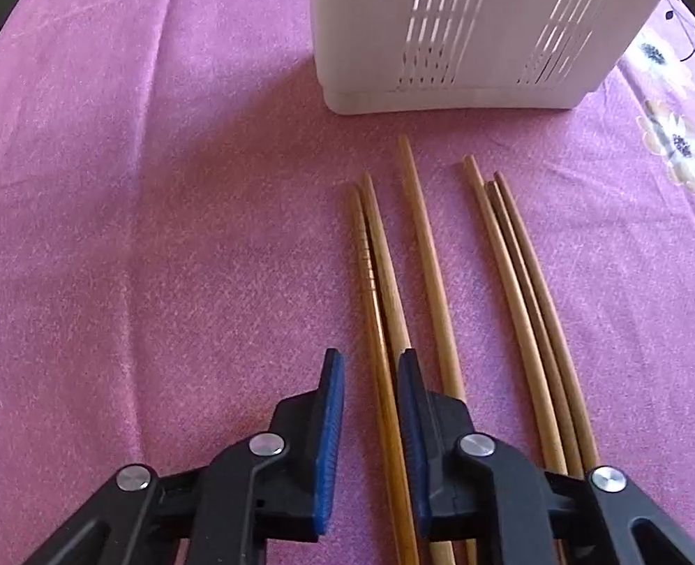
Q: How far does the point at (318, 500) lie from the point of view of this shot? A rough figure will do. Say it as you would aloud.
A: Seven centimetres.
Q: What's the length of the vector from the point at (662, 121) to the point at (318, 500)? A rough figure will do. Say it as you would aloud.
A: Twenty-six centimetres.
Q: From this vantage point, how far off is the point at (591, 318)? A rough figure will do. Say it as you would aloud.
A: Fifteen centimetres.
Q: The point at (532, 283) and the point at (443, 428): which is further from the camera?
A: The point at (532, 283).
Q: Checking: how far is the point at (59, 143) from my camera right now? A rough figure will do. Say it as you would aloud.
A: Seventeen centimetres.
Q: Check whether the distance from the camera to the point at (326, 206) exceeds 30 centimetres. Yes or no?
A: No.
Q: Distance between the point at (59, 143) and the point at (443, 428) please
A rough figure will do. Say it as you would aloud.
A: Twenty-one centimetres.
